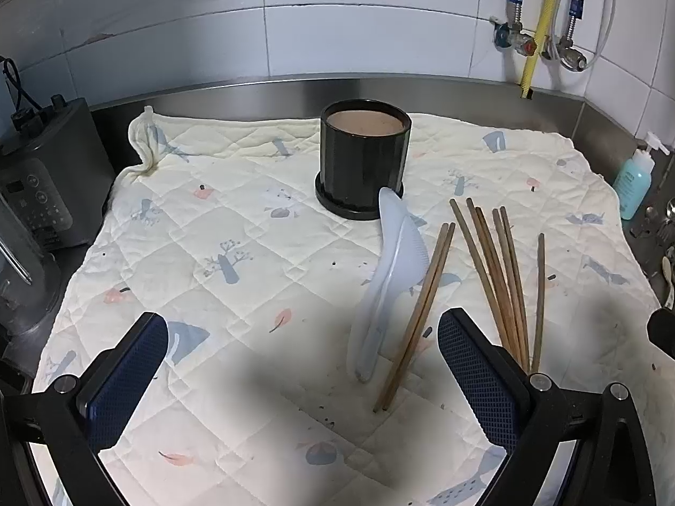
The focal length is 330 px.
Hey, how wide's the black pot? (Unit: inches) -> 3.7 inches
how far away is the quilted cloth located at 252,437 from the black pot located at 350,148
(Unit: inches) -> 11.2 inches
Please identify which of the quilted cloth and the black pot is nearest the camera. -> the quilted cloth
